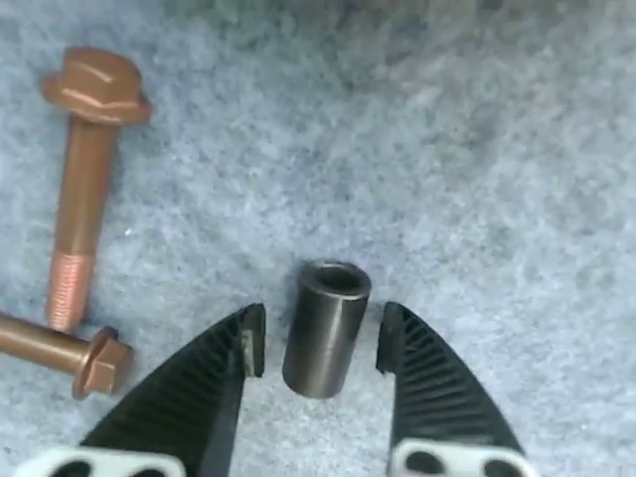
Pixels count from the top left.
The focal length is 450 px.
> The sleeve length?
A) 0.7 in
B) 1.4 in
B) 1.4 in
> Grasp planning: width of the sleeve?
0.6 in.
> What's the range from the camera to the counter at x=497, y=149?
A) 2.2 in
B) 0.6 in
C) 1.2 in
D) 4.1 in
D) 4.1 in
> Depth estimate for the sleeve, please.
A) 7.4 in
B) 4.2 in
B) 4.2 in
